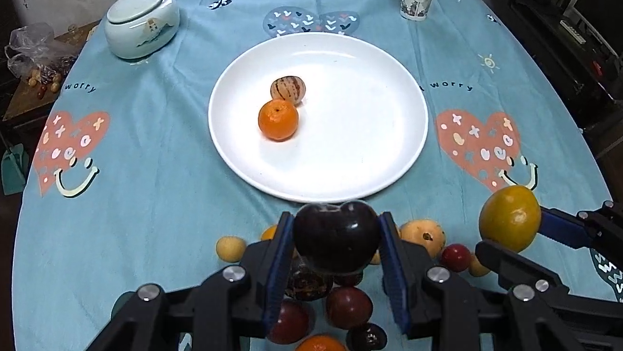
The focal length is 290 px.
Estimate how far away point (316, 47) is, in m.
0.40
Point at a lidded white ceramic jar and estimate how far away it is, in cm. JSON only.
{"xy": [142, 22], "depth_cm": 33.8}
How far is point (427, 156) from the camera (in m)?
0.34
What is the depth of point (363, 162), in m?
0.32
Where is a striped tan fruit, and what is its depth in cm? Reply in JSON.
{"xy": [289, 89], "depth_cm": 32.2}
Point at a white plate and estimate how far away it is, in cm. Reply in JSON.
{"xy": [382, 167], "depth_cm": 31.4}
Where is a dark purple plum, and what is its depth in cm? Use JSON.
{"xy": [336, 235], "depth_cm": 10.6}
